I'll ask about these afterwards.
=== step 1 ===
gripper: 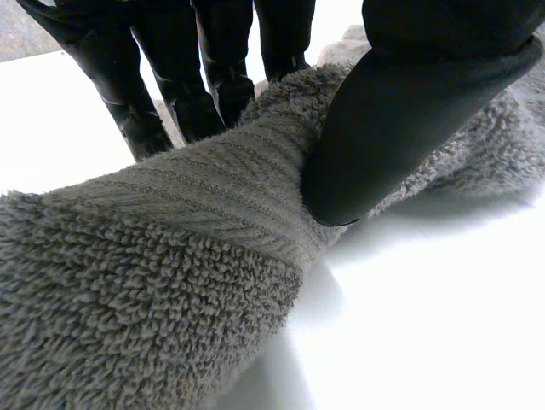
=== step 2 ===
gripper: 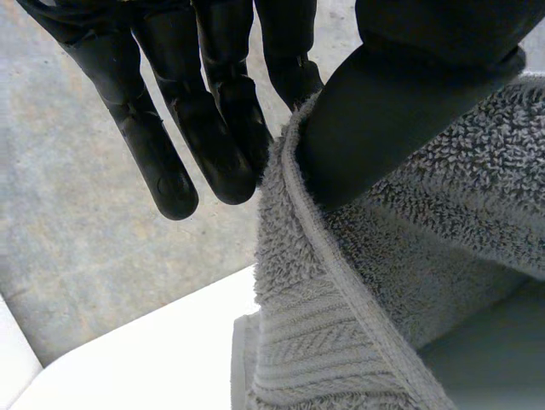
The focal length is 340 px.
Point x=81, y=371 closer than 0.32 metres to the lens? no
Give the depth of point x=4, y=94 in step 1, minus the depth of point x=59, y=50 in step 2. -0.129 metres
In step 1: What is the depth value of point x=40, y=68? approx. 0.519 metres
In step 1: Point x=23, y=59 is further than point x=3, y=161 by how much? approx. 0.253 metres
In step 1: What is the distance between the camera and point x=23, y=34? approx. 0.568 metres
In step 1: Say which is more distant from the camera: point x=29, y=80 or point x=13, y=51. point x=13, y=51
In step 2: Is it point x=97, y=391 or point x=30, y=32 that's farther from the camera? point x=30, y=32
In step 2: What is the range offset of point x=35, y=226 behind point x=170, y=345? approx. 0.111 metres
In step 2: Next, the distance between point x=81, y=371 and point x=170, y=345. approx. 0.156 metres
